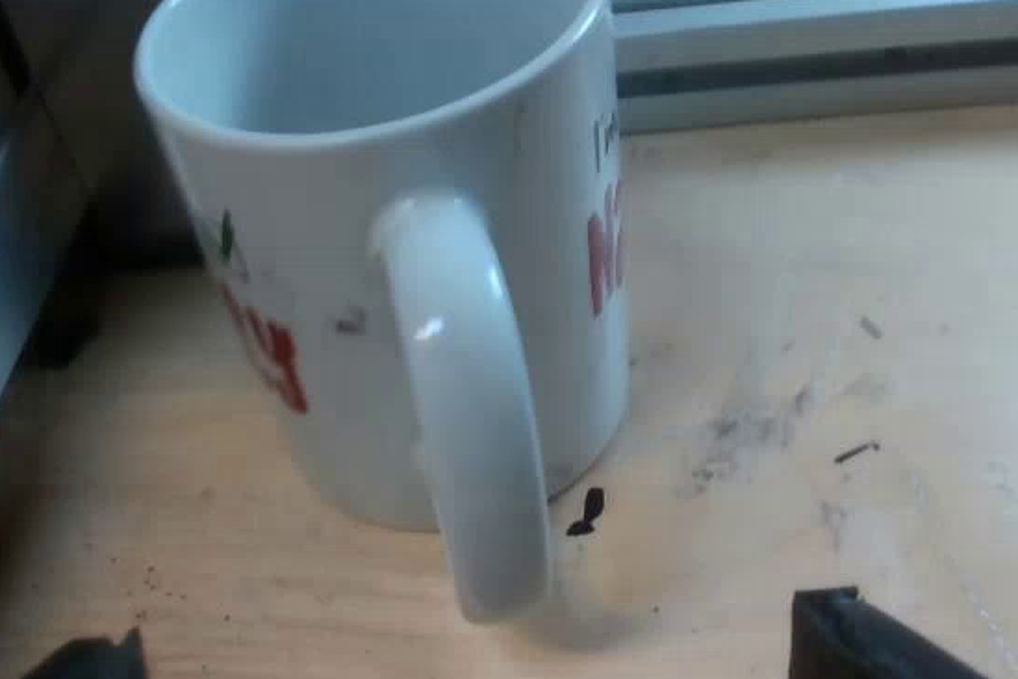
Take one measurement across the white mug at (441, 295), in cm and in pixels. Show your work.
Physical span ≈ 7.6 cm
Opposite edges: (228, 304), (621, 288)
Span in the image = √((621 − 228)² + (304 − 288)²) = 393 px
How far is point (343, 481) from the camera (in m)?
0.235
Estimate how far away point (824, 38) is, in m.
0.293
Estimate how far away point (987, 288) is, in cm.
25.8
